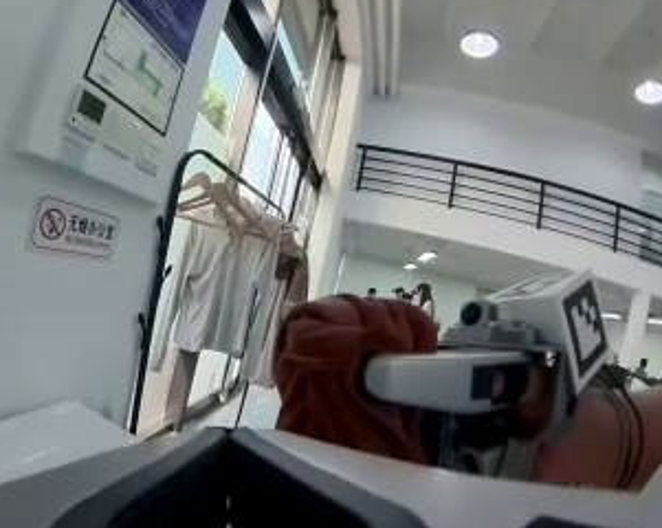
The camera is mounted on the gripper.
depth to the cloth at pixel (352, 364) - 16.5 cm
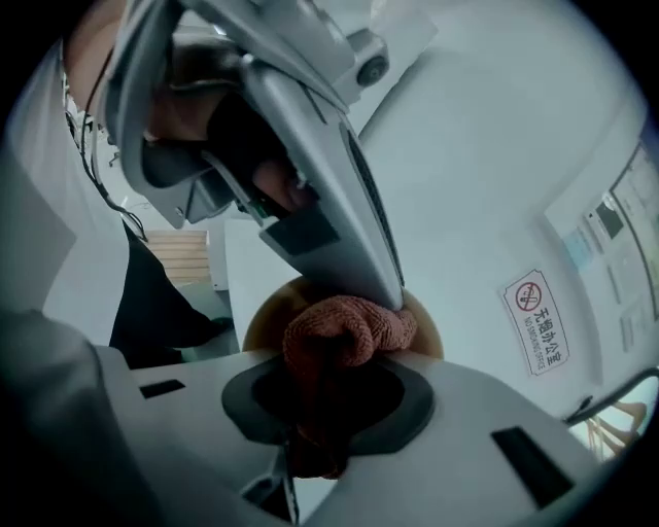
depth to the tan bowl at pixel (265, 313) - 9.7 cm
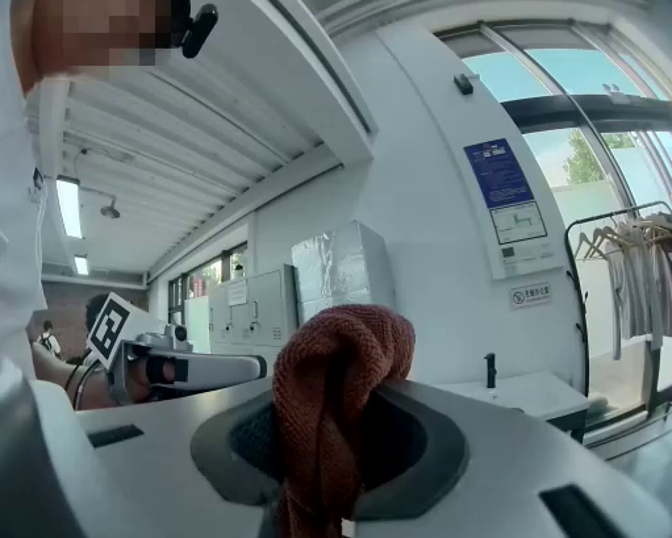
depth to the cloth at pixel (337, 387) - 7.4 cm
